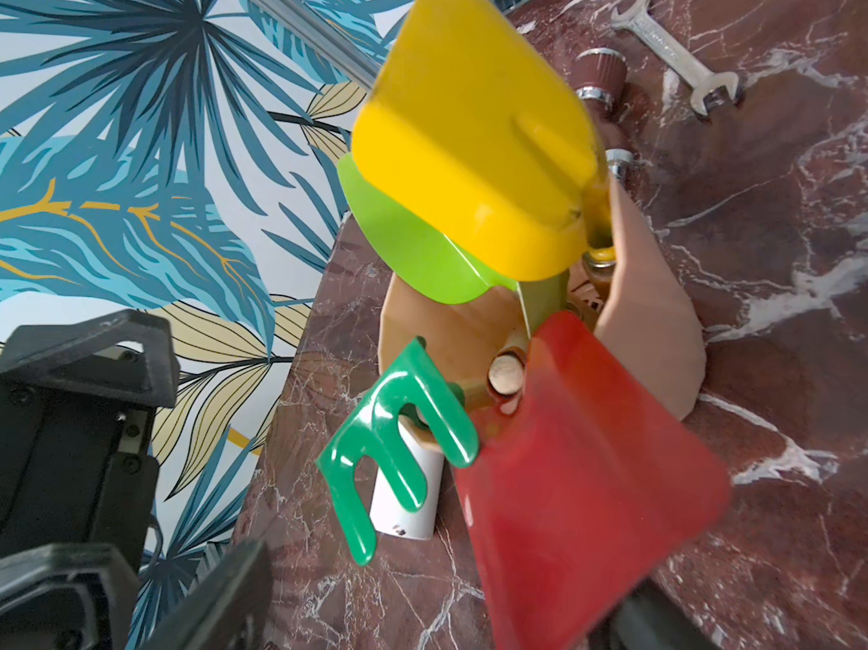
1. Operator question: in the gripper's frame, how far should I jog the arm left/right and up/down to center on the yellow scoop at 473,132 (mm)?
You'd move 13 millimetres right and 76 millimetres up.
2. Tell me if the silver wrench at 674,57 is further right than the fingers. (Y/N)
Y
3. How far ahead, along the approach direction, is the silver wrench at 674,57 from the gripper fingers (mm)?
Approx. 274 millimetres.
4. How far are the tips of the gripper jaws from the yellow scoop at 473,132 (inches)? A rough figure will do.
The yellow scoop at 473,132 is 4 inches away.
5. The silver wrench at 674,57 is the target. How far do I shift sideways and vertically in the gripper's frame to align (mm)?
It's 168 millimetres right and 100 millimetres up.
